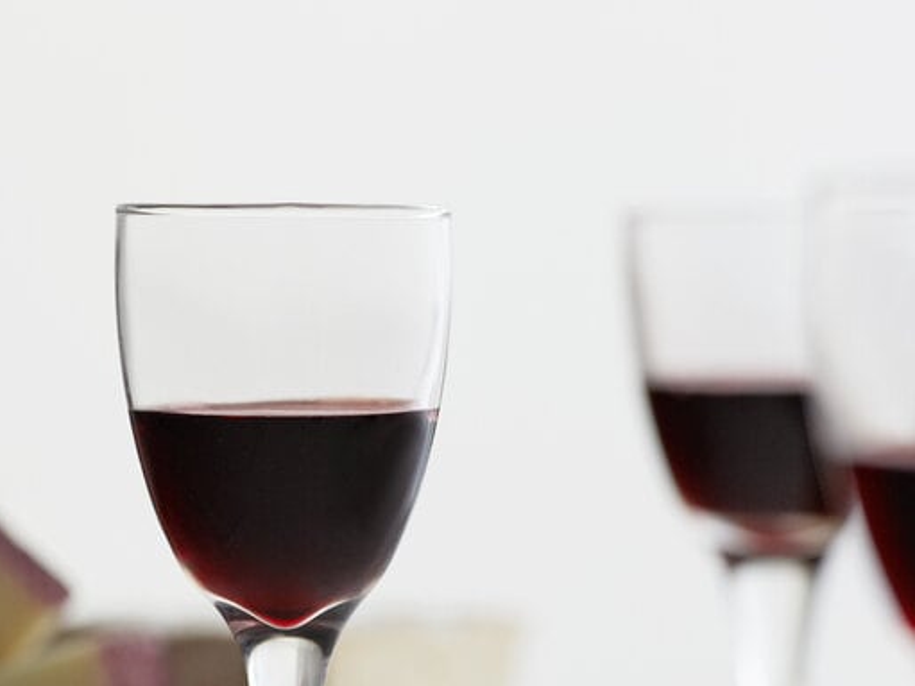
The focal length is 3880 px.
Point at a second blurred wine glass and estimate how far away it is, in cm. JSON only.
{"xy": [743, 498], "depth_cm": 77.4}
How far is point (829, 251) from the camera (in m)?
0.64
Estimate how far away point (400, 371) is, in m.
0.62
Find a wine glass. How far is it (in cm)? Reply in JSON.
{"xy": [285, 511], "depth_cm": 62.7}
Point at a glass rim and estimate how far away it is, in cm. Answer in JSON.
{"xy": [285, 210], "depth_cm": 61.4}
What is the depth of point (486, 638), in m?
0.83
